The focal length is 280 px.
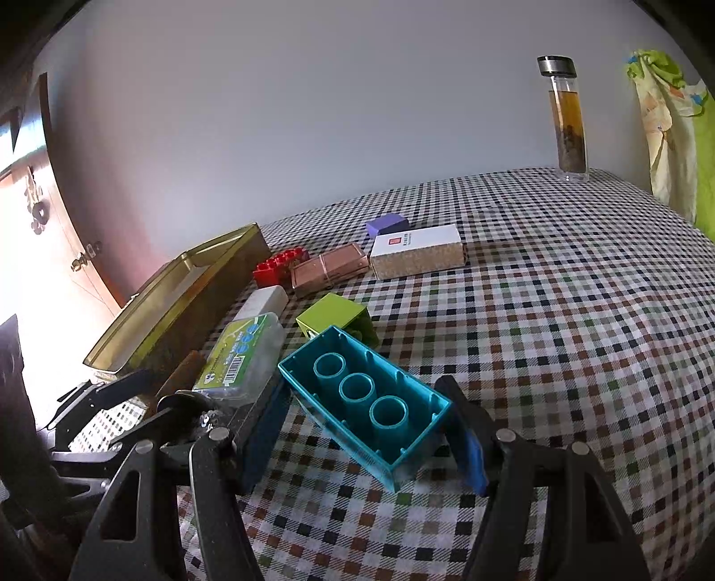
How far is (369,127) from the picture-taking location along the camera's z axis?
40.8cm

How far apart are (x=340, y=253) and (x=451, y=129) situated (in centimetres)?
33.5

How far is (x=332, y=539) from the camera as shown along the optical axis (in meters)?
0.086

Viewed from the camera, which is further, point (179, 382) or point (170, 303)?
point (170, 303)

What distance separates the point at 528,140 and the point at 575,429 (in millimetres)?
493

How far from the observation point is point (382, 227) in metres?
0.282

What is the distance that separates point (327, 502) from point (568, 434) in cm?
11.5

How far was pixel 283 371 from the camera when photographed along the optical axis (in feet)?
0.331

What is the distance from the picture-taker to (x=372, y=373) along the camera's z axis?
10.7 cm

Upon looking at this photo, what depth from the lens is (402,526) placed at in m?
0.085

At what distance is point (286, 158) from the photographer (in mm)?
468

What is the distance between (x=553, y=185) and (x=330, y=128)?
1.274ft

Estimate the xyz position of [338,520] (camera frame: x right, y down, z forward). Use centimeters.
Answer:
(-1.0, 9.4, 9.3)

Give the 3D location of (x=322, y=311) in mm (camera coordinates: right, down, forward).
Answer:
(-23, 3, 168)

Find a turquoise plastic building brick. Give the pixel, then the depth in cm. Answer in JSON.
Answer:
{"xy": [364, 407], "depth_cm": 9.1}

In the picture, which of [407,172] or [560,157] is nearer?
[560,157]

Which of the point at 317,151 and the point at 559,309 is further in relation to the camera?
the point at 317,151

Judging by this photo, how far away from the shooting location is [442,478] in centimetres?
9.7
